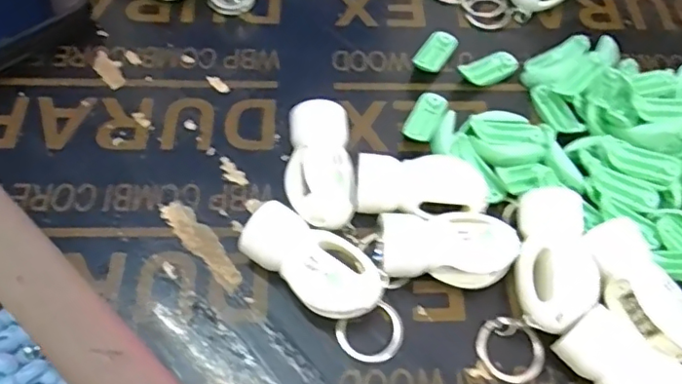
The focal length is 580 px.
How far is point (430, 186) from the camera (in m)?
0.29
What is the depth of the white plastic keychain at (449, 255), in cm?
27.9
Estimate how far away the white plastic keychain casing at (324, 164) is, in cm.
30.0
